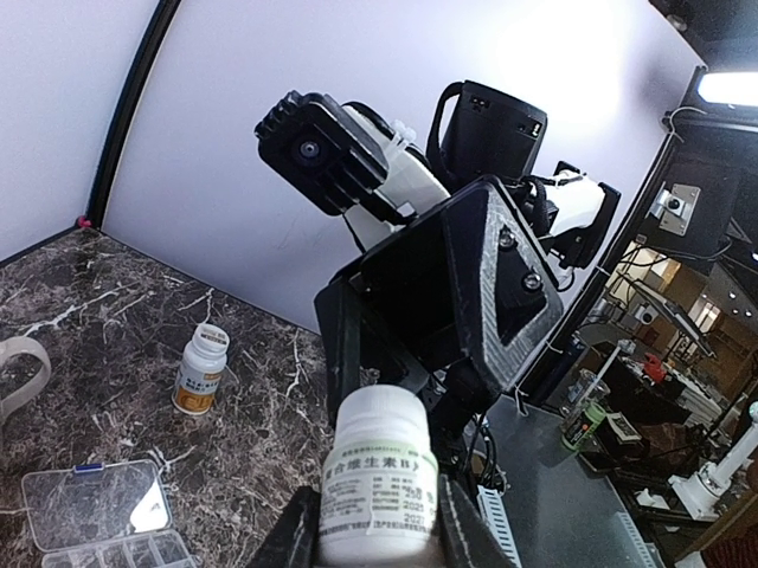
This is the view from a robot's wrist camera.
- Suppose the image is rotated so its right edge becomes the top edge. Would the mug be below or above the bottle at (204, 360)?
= below
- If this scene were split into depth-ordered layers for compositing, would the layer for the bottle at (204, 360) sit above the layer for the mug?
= no
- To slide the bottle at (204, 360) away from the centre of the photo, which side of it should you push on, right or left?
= right
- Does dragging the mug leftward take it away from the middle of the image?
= yes
